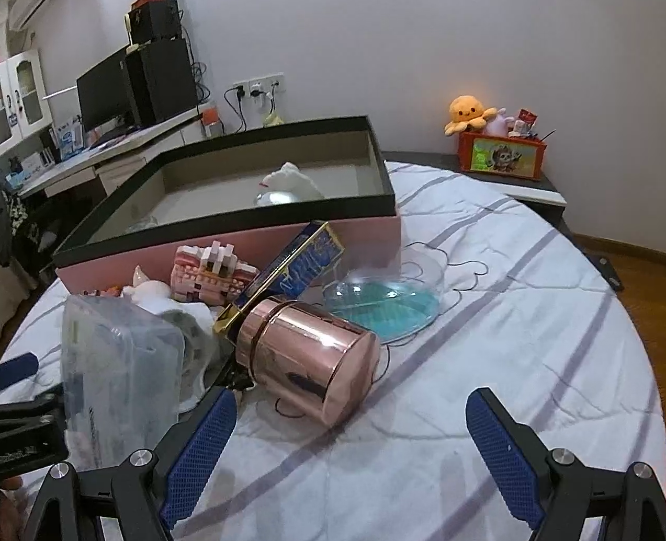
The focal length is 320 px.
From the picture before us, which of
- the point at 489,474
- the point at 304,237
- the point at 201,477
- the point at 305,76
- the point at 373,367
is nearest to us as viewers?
the point at 201,477

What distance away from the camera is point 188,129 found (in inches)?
47.02

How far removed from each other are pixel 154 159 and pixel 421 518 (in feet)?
1.47

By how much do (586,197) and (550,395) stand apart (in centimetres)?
158.1

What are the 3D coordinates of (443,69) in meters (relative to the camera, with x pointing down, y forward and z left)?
(-0.819, 1.051, -0.423)

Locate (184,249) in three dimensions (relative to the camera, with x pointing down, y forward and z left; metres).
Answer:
(-0.013, 0.169, 0.084)

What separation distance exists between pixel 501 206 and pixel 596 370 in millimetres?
179

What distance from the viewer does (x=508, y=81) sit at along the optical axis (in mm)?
1002

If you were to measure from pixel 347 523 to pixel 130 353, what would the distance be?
10.3cm

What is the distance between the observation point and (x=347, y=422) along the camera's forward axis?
5.18 inches

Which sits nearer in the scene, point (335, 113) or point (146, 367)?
point (146, 367)

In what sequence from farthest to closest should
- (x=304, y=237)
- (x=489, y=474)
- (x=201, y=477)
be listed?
(x=304, y=237), (x=489, y=474), (x=201, y=477)

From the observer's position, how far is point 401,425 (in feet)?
0.41

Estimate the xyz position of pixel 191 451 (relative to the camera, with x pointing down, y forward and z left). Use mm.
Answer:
(48, 72, 39)

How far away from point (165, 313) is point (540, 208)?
1.18m

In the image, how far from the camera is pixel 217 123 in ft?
4.25

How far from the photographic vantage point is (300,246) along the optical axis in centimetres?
16.5

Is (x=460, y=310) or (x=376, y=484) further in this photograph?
(x=460, y=310)

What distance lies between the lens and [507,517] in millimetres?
83

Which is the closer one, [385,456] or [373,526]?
[373,526]

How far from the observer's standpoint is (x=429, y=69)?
107.0 cm

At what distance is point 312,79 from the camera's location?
1.20 m

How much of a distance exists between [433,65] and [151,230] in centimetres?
128.2
